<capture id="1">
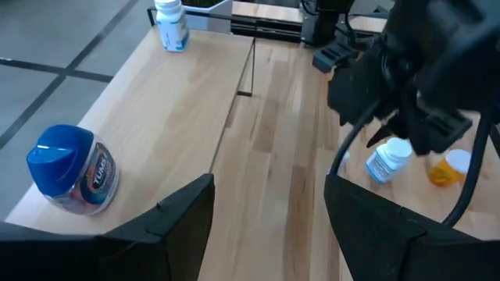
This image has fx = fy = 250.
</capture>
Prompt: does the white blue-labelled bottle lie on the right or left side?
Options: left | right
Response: left

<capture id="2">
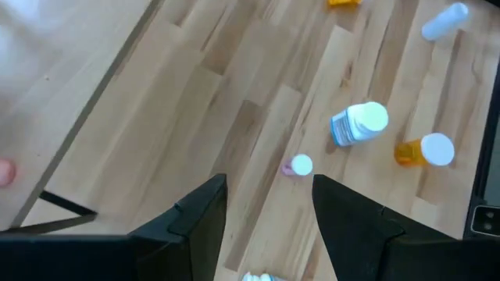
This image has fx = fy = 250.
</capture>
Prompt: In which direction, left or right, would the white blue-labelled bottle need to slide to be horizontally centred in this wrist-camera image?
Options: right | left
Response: left

